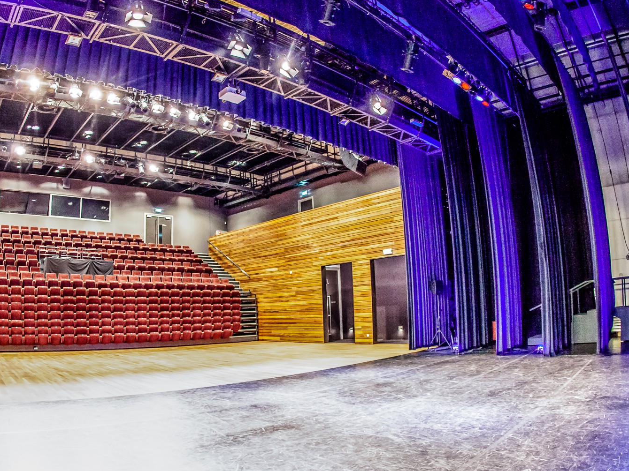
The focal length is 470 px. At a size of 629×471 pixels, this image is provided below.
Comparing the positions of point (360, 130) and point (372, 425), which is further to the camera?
point (360, 130)

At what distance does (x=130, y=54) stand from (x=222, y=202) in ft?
40.0

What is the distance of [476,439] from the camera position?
9.45 feet

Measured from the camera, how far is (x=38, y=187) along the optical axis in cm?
1488

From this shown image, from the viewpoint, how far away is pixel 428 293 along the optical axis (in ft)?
33.2

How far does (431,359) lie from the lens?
305 inches

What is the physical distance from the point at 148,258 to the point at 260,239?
3.67m

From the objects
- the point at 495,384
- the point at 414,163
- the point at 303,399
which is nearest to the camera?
the point at 303,399

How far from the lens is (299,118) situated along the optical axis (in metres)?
8.34

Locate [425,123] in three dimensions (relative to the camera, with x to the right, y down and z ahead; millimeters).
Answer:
(2142, -2210, 9678)

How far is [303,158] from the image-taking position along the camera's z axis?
1222 cm

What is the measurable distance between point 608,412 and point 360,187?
36.0 ft

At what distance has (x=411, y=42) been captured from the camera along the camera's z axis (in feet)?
22.7

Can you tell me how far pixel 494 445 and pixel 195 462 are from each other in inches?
66.8

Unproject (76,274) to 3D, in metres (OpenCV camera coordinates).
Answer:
(-6.36, 1.04, 11.76)

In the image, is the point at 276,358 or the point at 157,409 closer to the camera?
the point at 157,409

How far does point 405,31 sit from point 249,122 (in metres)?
4.76

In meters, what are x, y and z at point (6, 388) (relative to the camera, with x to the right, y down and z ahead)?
(-3.48, 1.72, 4.84)

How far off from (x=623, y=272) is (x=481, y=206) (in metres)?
2.89

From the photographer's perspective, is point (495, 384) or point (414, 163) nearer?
point (495, 384)

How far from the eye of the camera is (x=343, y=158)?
39.6 ft

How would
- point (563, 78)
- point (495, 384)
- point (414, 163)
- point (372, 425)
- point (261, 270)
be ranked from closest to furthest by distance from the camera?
point (372, 425), point (495, 384), point (563, 78), point (414, 163), point (261, 270)

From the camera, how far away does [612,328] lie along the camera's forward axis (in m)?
9.60
